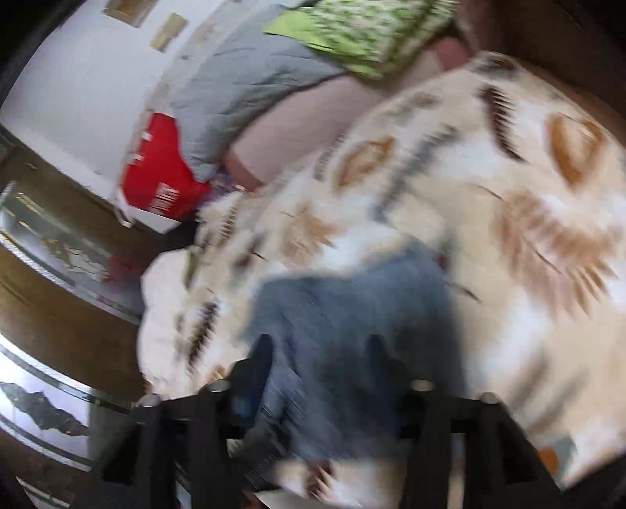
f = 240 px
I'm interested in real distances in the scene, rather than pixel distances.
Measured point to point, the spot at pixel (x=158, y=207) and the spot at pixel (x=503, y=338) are 98 centimetres apart.
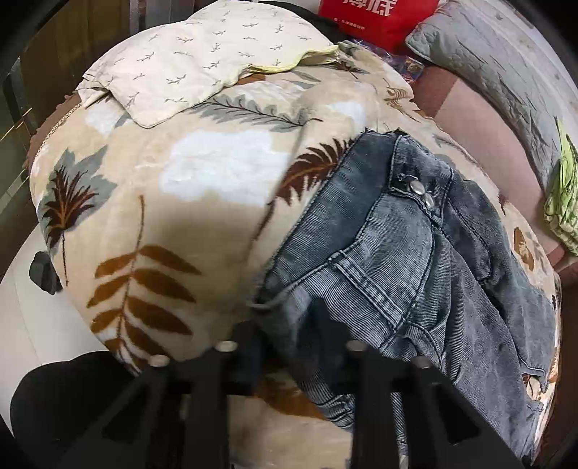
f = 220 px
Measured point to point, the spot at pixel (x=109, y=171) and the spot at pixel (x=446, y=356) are 30 centimetres apart.
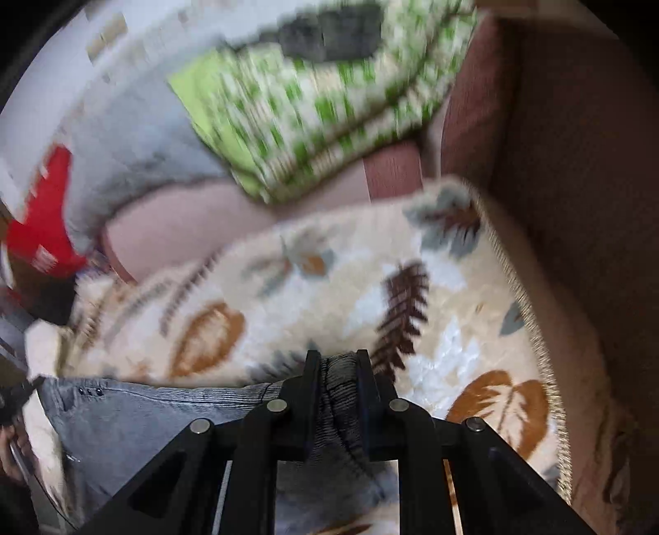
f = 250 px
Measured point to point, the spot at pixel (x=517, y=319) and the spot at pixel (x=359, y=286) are 20 centimetres apart.
